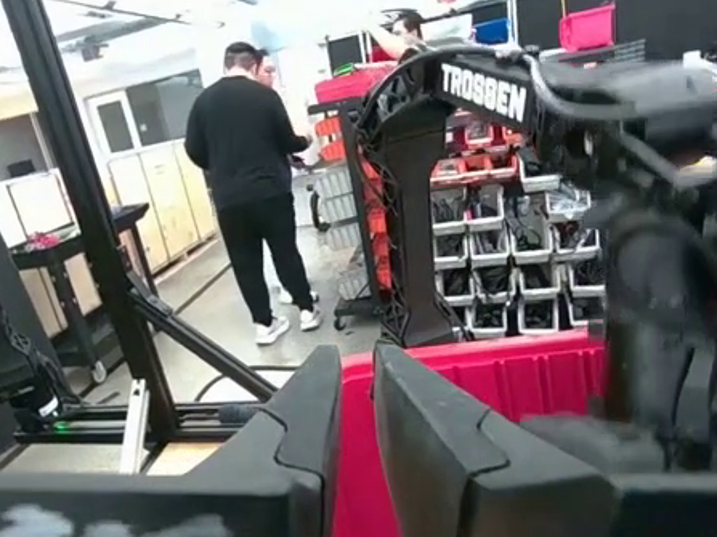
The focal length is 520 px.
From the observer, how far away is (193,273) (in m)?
4.148

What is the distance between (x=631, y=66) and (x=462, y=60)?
0.365 feet

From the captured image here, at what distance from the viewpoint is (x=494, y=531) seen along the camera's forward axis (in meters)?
0.053

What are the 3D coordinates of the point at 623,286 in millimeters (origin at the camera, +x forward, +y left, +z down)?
(277, -133, 9)

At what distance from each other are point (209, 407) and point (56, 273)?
220.8 centimetres

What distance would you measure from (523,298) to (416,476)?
7.355 feet

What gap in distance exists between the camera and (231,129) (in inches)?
93.52

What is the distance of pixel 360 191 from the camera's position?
102.79 inches

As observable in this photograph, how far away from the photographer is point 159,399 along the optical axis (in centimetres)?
69.1

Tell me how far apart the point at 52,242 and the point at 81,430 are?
2.095 meters

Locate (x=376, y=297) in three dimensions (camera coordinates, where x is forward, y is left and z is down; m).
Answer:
(2.784, -0.085, 0.154)

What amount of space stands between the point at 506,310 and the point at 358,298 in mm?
890

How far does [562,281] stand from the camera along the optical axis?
7.135 feet

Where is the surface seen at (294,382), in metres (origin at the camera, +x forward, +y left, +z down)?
(0.083, 0.011, 0.019)

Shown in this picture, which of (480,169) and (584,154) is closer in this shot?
(584,154)

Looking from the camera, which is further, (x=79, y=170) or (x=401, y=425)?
(x=79, y=170)

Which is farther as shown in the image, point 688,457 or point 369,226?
point 369,226

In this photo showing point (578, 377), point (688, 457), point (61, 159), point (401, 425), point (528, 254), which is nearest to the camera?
point (401, 425)

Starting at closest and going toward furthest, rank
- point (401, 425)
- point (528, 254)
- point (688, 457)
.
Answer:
1. point (401, 425)
2. point (688, 457)
3. point (528, 254)

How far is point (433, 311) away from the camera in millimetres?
588

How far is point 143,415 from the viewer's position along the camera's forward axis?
668 millimetres

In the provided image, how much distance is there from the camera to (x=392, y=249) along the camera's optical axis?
1.835 feet

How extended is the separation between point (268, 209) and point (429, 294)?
6.568ft
